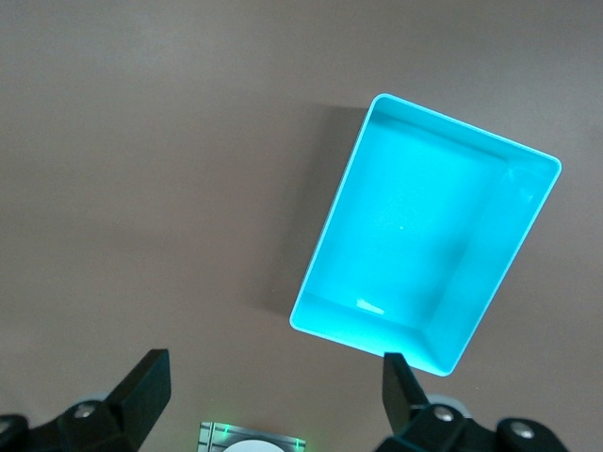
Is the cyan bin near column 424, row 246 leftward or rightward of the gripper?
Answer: right
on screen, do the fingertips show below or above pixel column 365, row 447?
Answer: above
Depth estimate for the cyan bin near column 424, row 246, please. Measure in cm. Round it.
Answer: 56
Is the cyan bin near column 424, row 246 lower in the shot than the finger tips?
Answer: no
